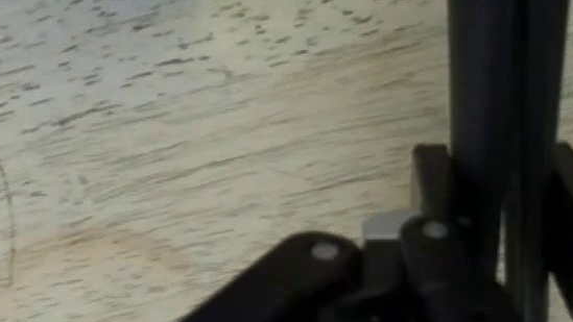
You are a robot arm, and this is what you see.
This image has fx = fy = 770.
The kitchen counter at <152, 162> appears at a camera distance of 192 mm.
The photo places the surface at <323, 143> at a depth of 189 mm.
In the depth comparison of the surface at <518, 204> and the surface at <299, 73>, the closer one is the surface at <518, 204>.
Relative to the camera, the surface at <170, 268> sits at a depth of 195 mm.
